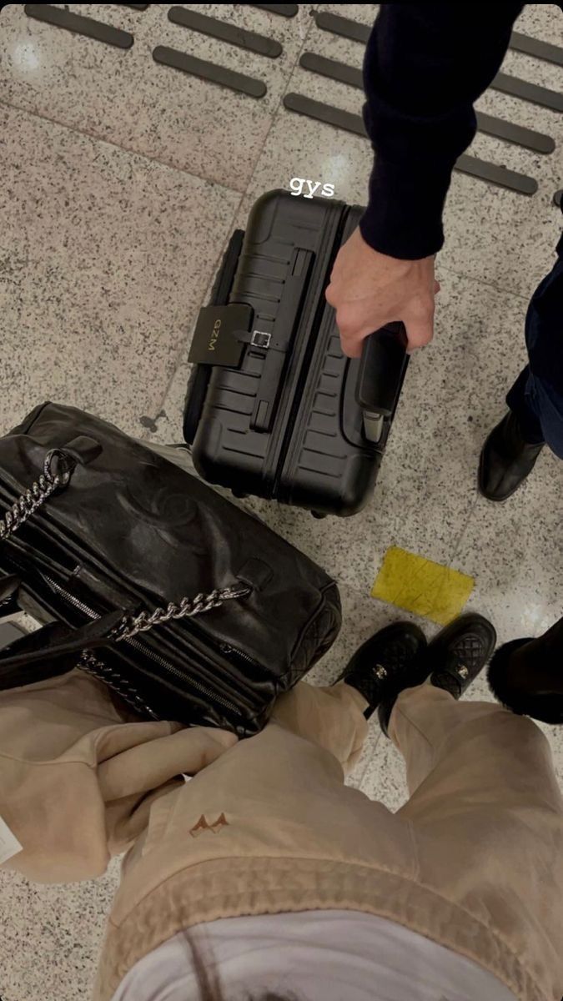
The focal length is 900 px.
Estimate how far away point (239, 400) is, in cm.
177.3
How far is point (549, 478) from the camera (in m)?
2.151
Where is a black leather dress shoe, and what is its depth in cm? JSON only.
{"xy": [506, 460], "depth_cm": 205.3}
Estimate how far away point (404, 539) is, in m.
2.161
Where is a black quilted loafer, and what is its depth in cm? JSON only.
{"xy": [384, 664], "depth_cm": 209.0}
